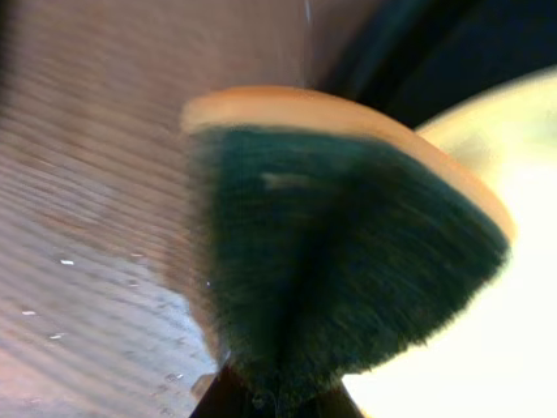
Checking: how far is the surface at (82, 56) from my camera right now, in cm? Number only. 13.0
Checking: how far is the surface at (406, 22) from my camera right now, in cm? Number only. 11.0
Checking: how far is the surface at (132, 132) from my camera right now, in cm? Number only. 13.2
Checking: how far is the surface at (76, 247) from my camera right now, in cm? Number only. 14.7
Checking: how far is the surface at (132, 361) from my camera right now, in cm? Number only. 15.4
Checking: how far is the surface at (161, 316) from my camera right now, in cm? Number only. 14.7
